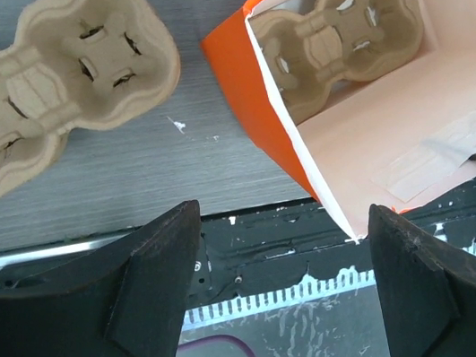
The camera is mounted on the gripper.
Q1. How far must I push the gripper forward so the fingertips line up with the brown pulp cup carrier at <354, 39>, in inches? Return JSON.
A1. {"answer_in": 11.7}

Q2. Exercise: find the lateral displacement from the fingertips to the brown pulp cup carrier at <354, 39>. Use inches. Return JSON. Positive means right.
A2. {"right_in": 2.9}

